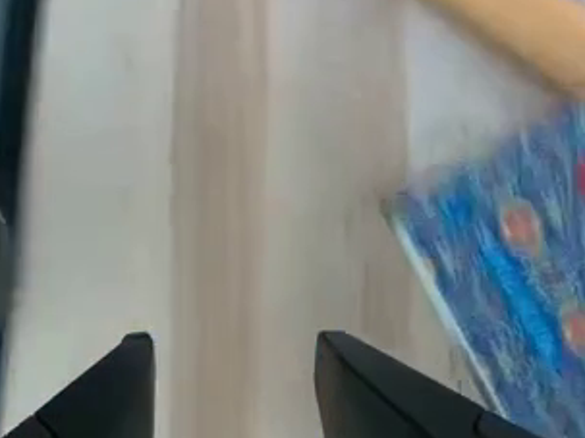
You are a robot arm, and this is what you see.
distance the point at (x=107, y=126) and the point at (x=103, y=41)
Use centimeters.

3.5

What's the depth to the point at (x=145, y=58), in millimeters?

225

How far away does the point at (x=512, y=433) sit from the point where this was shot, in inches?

3.0

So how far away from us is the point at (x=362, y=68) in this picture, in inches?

7.8

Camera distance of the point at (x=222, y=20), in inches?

8.6

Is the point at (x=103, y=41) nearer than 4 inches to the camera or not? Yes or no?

no

